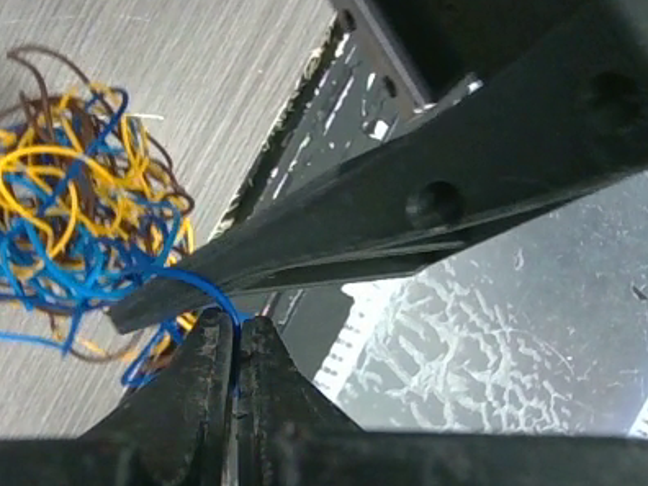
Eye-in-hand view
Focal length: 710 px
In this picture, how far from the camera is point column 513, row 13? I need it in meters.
0.121m.

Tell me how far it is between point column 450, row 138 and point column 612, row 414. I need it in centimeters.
63.1cm.

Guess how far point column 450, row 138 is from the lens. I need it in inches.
4.5in.

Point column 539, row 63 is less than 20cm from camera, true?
Yes.

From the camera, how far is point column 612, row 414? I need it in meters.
0.672m.

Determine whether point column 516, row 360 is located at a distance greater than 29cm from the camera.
Yes.

